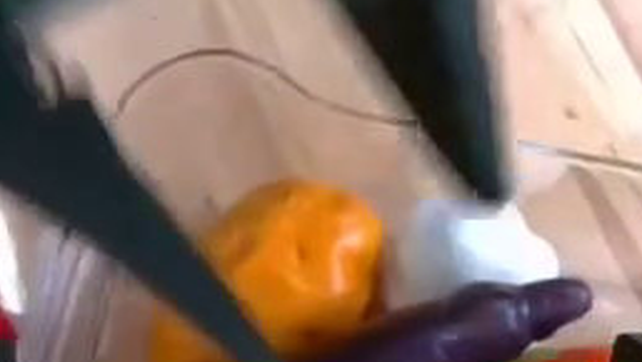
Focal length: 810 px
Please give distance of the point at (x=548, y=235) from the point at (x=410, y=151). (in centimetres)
Around 6.3 cm.
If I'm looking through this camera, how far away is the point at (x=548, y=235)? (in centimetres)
About 32.4 cm.
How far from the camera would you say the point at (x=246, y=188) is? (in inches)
The camera is 12.7 in from the point at (x=246, y=188).
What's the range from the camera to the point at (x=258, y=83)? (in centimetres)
Roughly 33.9 cm from the viewpoint.
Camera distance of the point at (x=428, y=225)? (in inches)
I'd estimate 10.4 in.
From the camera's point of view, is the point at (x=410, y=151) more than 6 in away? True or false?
true
